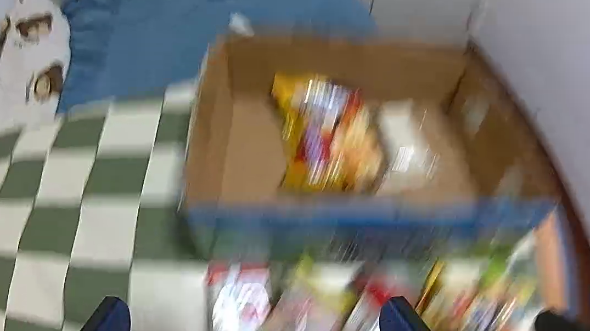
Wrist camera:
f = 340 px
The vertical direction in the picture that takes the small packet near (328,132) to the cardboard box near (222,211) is down.
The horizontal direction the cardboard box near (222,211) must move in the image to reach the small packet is right.
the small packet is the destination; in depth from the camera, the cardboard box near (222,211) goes farther
